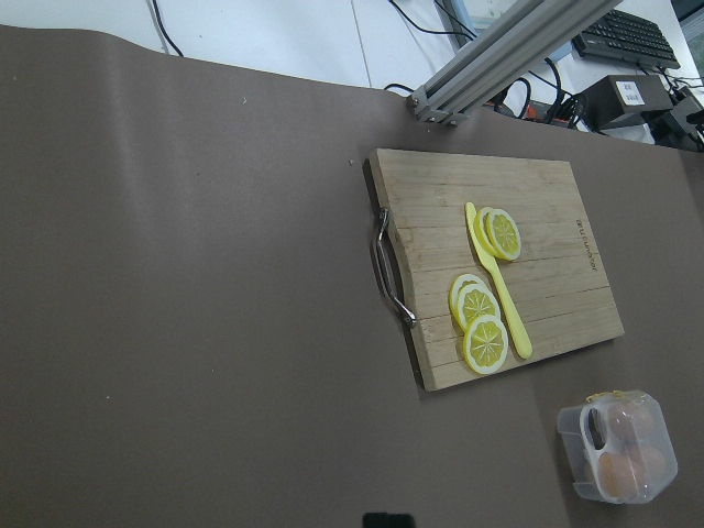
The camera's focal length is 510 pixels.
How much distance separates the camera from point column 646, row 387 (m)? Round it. 0.67
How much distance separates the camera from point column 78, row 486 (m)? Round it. 0.31
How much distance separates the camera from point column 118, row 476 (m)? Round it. 0.33
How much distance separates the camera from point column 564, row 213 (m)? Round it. 0.65
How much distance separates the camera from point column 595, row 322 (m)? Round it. 0.62
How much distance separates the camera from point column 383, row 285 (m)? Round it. 0.48
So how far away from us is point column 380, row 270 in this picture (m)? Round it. 0.48
